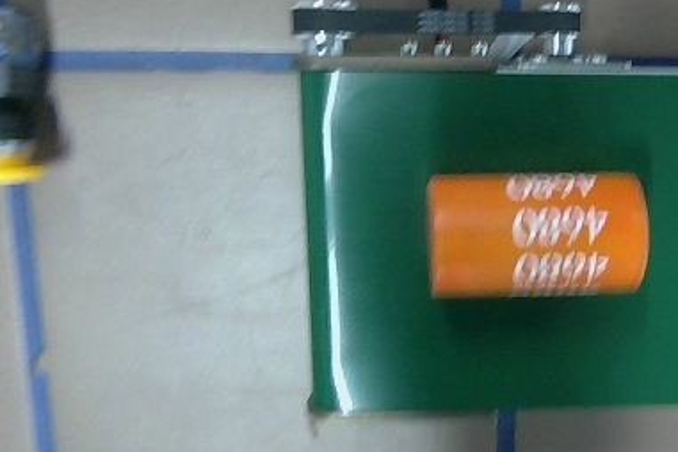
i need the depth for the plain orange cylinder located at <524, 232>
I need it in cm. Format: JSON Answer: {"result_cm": 30.7}
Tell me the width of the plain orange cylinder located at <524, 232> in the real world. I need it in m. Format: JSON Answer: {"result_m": 0.047}
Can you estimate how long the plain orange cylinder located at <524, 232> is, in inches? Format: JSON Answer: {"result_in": 3.3}
